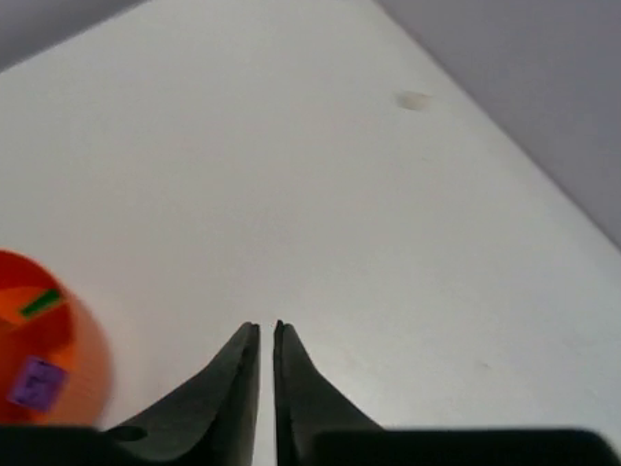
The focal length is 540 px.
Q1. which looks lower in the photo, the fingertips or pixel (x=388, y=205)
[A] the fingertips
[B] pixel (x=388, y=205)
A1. [A] the fingertips

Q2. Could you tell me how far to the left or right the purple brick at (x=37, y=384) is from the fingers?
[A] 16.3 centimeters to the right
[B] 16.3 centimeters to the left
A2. [B] 16.3 centimeters to the left

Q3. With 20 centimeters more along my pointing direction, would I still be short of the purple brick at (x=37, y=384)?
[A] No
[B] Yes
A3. [A] No

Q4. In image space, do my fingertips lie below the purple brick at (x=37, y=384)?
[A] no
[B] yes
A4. [A] no

